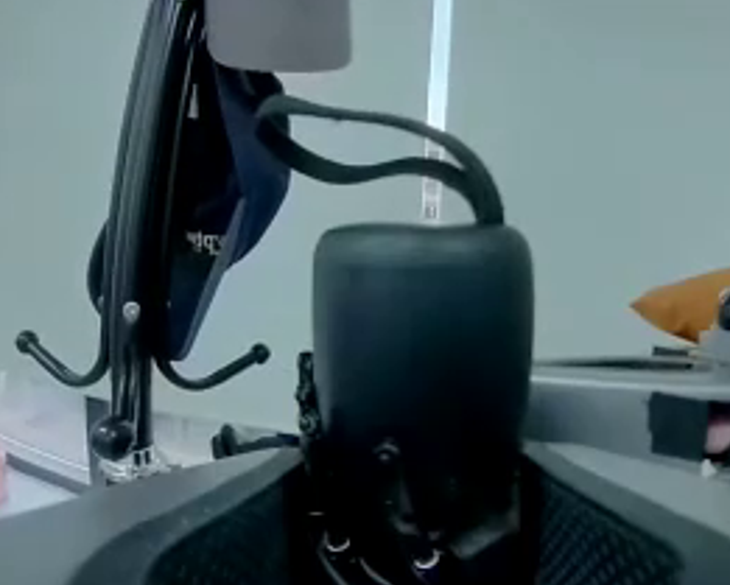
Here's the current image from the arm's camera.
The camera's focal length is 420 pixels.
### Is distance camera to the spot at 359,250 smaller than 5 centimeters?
Nope.

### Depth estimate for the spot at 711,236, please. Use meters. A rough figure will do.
0.78 meters.

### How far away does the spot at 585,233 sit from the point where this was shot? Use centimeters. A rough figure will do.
Roughly 82 centimeters.

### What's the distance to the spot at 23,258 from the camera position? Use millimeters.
It's about 1020 millimeters away.

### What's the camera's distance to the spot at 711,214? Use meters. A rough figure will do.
Roughly 0.78 meters.

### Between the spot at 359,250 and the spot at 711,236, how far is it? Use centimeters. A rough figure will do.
I get 106 centimeters.

